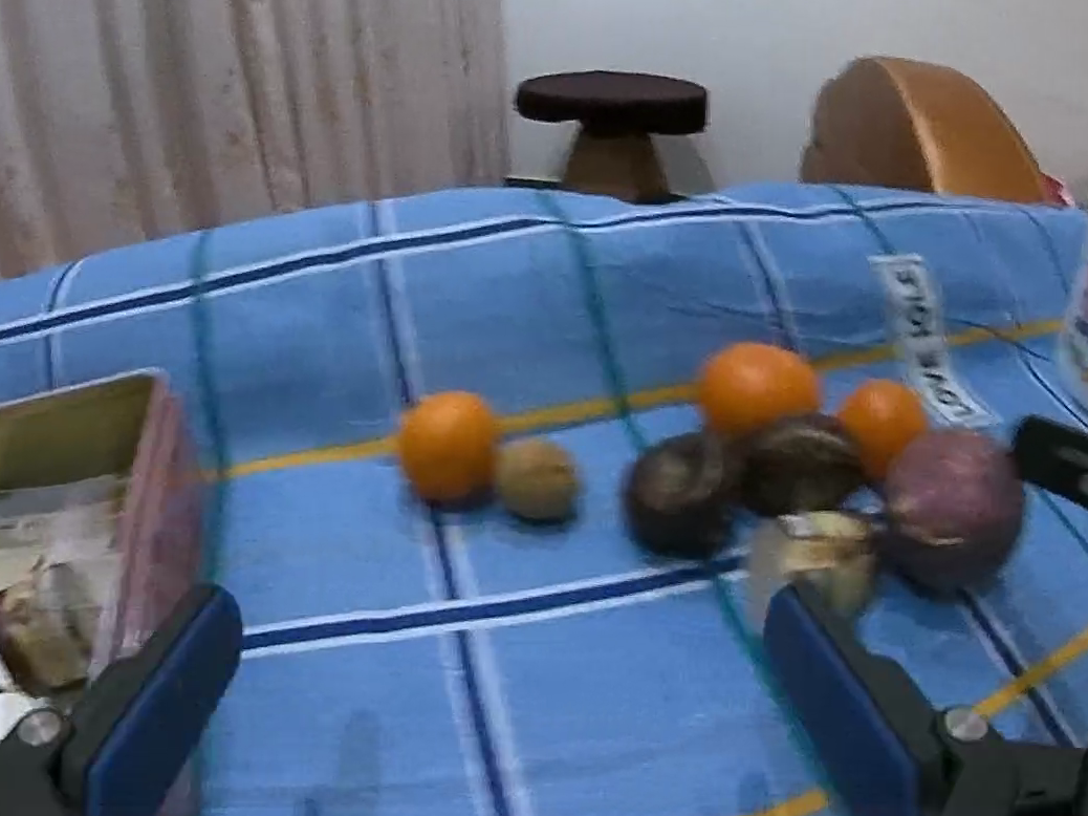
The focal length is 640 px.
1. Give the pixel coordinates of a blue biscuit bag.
I can't spot any blue biscuit bag.
2. At what distance from the camera does the purple fruit near (950,510) appear? Round it.
0.15 meters
